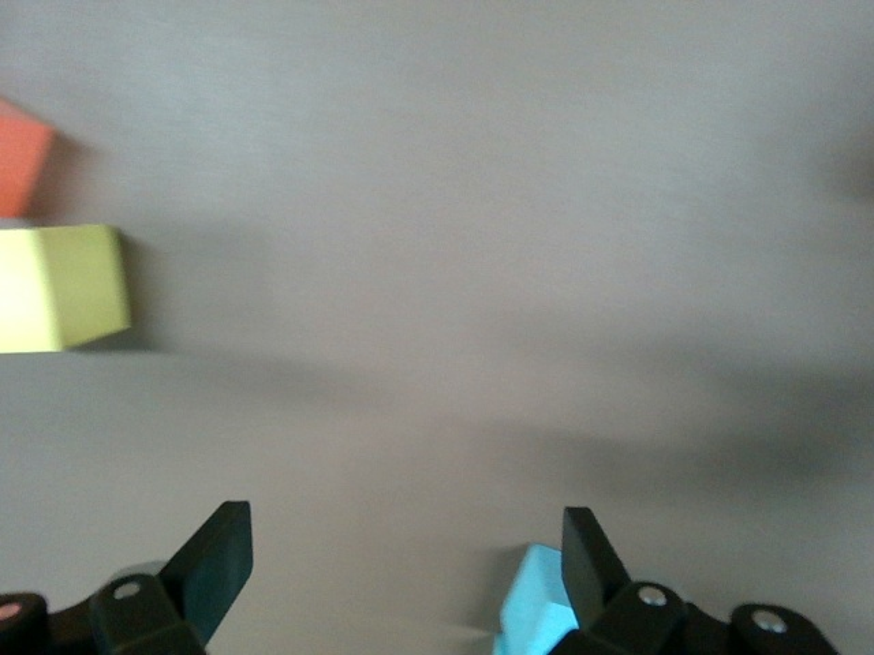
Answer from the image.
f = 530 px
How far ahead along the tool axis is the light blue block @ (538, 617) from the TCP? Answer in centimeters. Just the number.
12.9
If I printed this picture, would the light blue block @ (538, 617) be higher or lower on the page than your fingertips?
lower
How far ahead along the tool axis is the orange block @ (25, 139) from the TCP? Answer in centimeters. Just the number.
15.4
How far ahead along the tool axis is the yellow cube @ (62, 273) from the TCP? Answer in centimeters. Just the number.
13.1
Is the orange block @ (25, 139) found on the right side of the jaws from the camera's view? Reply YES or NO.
NO
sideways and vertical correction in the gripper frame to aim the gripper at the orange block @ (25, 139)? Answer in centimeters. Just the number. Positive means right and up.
-23.0, 16.1
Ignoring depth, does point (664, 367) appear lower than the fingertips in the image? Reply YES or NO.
NO
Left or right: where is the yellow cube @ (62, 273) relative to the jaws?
left
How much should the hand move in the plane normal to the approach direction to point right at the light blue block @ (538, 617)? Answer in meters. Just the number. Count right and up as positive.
0.066, -0.113
